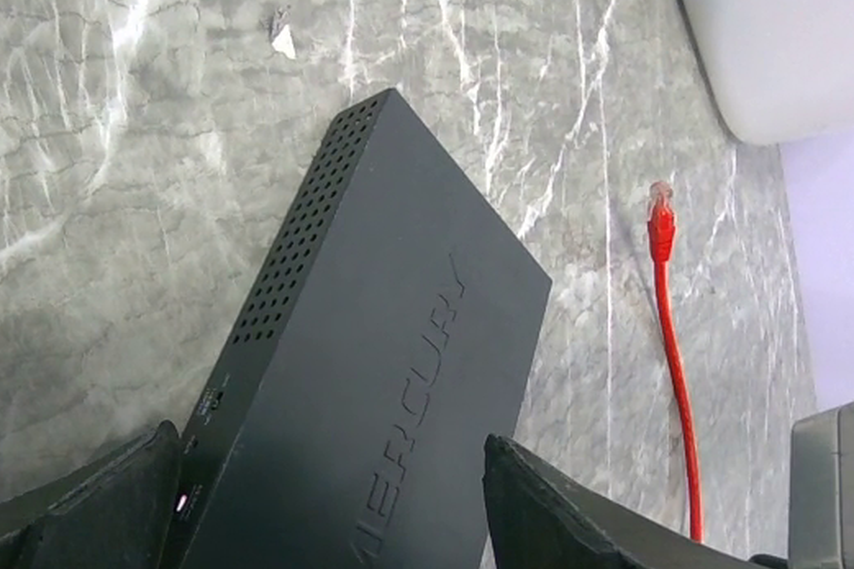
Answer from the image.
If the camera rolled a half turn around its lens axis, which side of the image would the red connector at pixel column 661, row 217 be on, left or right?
left
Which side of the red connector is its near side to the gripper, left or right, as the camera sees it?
left
